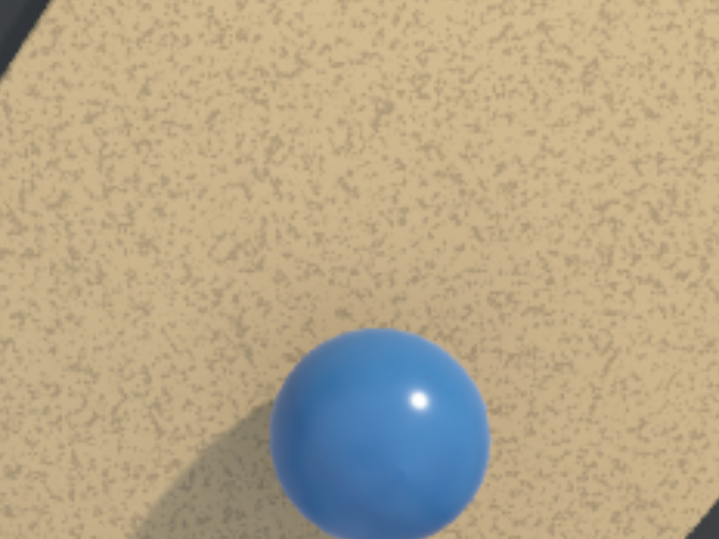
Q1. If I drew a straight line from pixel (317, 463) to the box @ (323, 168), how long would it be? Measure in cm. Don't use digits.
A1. six centimetres

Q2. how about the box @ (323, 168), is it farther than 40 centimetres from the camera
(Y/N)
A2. N

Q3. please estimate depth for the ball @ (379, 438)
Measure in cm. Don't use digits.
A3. nineteen centimetres

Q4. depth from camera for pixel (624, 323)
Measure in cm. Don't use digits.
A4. twenty-three centimetres

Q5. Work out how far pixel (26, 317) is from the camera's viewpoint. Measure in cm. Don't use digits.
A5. twenty-one centimetres

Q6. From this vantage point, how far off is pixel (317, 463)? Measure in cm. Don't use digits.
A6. nineteen centimetres

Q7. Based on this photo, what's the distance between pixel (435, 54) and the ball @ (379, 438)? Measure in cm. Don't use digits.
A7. seven centimetres

